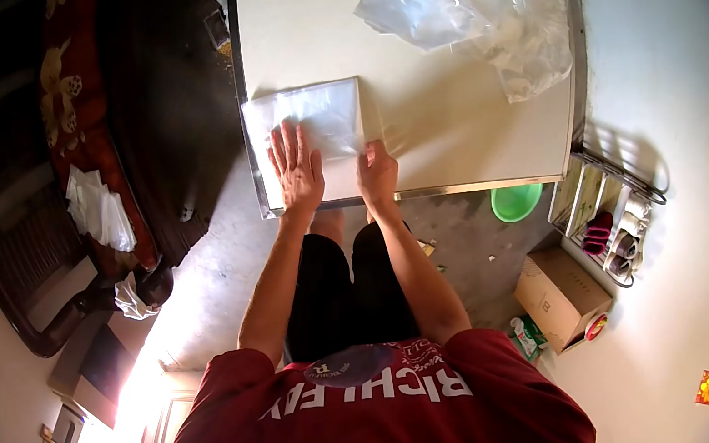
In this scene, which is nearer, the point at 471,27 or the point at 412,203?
the point at 471,27

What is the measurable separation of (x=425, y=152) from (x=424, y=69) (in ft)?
0.57

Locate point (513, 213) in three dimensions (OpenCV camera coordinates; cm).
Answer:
(80.6, -4.0, 125.1)

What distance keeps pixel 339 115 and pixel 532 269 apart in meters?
1.49

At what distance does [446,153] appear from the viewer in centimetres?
56.6

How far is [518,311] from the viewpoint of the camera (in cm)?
165.3

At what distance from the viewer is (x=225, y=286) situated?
4.674 ft

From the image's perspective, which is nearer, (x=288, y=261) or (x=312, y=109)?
(x=288, y=261)

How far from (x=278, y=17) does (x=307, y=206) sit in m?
0.36

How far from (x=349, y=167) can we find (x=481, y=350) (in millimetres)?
401

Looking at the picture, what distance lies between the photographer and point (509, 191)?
1228 millimetres

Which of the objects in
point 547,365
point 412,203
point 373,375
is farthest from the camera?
point 547,365

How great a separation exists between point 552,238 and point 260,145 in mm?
1652

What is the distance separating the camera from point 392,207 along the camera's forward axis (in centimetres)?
46.7

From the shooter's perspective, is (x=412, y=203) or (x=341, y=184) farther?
(x=412, y=203)

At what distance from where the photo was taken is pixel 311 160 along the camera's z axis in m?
0.50

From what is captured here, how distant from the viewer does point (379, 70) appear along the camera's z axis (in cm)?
47.3

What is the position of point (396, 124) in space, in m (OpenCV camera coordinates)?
(0.083, -0.194, 0.529)

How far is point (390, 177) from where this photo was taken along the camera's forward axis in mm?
468

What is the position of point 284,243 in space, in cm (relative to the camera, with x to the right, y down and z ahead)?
(-11.7, 3.6, 45.6)

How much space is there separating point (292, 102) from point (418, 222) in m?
0.96

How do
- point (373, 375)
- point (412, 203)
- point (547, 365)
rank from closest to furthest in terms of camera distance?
point (373, 375) → point (412, 203) → point (547, 365)

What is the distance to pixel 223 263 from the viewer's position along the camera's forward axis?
1313mm
